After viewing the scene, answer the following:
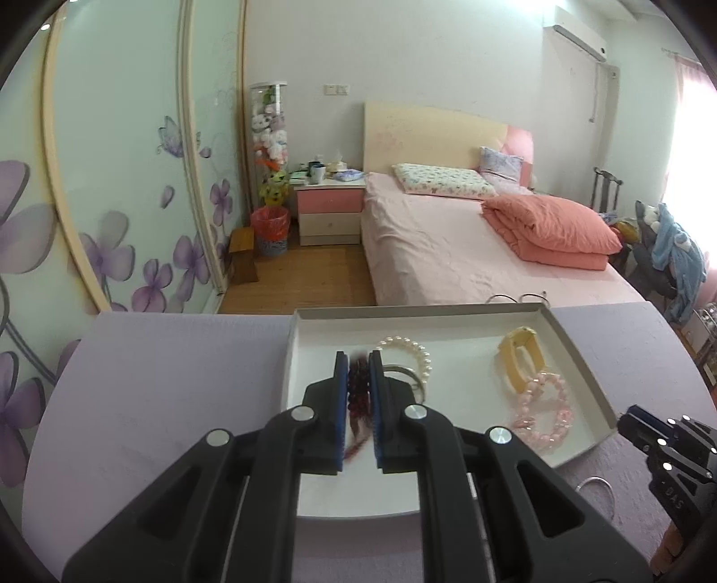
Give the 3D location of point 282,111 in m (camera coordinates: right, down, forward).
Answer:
(-0.505, -1.215, 1.511)

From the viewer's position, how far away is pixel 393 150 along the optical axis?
1818 mm

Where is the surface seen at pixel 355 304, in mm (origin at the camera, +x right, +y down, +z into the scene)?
(-12, 60, 1473)

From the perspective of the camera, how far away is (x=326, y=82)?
5.014ft

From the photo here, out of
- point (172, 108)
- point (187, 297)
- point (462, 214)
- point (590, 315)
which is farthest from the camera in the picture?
point (462, 214)

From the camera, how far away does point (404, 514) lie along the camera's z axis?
0.135 m

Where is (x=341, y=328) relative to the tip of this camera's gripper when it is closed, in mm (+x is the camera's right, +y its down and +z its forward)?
(-17, 4, 170)

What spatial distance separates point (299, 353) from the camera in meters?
0.280

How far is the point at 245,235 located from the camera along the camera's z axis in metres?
1.616

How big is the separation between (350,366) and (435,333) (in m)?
0.213

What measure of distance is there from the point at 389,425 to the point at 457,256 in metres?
1.084

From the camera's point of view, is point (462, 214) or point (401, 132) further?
point (401, 132)

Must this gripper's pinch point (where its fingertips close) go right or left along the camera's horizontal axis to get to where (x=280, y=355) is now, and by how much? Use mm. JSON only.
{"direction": "left", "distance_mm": 82}

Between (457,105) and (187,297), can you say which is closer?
(187,297)

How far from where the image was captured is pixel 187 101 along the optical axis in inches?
32.45

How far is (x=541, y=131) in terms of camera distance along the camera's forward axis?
69.34 inches

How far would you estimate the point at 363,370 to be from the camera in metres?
0.117

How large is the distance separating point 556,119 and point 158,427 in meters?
3.086

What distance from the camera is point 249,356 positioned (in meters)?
0.277

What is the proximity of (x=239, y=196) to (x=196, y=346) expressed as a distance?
1.759 m

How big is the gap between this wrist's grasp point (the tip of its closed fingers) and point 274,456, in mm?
75

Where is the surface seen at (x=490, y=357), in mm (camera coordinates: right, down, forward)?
(153, 74, 285)

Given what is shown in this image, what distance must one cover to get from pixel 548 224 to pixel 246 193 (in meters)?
1.977

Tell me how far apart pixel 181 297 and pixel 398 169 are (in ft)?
5.092

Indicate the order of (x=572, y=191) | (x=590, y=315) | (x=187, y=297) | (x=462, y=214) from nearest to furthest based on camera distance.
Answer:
1. (x=590, y=315)
2. (x=187, y=297)
3. (x=462, y=214)
4. (x=572, y=191)

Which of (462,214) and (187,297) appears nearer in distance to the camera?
(187,297)

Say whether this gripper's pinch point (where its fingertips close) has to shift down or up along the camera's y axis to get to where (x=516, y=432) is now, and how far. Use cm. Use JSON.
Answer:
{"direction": "down", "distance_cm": 9.7}
